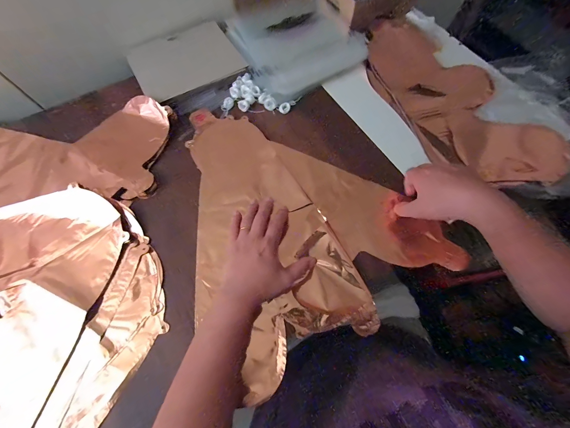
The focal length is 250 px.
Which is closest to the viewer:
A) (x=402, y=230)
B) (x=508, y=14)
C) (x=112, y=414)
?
(x=112, y=414)

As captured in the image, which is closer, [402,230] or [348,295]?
[348,295]

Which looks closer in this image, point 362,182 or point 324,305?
point 324,305

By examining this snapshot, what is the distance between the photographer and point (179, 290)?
0.349 meters

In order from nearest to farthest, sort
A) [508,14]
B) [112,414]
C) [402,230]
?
[112,414] → [402,230] → [508,14]

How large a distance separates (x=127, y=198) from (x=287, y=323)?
31.1 cm

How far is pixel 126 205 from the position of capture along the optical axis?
0.383m

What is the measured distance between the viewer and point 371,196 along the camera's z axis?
417 millimetres

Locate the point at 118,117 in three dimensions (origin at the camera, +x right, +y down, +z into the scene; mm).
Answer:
(-298, -173, 445)

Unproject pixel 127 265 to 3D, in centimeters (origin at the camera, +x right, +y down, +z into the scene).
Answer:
(-22.7, 7.4, 35.8)

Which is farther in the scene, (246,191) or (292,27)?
(292,27)

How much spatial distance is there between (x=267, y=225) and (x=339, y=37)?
1.422ft

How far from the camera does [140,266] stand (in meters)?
0.358

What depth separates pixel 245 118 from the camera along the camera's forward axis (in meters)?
0.455

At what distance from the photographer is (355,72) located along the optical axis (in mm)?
503

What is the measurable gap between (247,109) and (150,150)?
18.5cm

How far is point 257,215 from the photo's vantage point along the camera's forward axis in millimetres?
374

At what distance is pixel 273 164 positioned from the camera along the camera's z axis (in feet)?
1.394

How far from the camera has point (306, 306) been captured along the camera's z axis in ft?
1.119

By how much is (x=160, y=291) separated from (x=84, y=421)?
0.521ft

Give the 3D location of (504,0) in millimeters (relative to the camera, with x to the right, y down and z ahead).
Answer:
(417, -405, 472)

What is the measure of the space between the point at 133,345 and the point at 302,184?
12.81 inches

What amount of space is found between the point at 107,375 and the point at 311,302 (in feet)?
0.894
